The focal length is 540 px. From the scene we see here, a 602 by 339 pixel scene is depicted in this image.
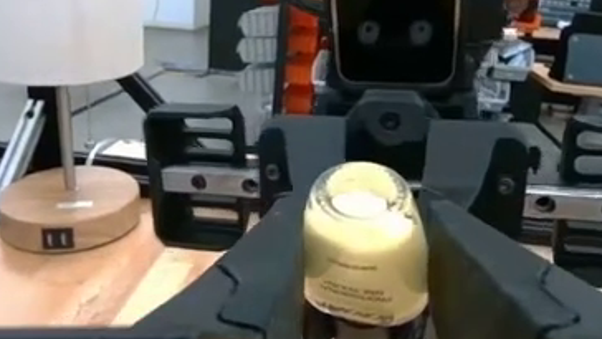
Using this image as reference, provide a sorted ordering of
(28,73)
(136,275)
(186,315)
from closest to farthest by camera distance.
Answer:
(186,315) < (28,73) < (136,275)

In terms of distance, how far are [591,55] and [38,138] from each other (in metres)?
2.008

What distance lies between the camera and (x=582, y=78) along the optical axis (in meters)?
2.020

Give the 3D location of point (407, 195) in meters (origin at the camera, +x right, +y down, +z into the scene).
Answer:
(0.020, 0.005, 0.103)

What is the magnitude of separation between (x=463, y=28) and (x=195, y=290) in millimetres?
141

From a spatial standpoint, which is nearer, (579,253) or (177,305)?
(177,305)

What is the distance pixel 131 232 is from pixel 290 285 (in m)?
0.527

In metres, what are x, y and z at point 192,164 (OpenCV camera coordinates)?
(-0.041, -0.002, 0.204)

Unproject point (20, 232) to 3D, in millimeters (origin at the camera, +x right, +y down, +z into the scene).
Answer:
(-267, 59, 516)

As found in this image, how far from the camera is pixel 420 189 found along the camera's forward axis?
0.155m

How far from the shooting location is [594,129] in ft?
0.543

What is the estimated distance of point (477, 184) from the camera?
5.98 inches

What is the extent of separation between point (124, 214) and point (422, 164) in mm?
447

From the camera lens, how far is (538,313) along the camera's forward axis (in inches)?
2.44

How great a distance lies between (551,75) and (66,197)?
6.587ft

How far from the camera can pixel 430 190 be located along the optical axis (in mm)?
153

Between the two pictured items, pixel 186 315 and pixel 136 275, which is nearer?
pixel 186 315

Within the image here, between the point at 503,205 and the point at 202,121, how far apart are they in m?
0.112

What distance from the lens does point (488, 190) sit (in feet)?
0.518

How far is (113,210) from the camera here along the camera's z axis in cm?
54.6

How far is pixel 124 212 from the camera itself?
557 mm

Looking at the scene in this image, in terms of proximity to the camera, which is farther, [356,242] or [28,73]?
[28,73]

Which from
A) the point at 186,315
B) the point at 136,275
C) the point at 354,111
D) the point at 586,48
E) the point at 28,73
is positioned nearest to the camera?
the point at 186,315
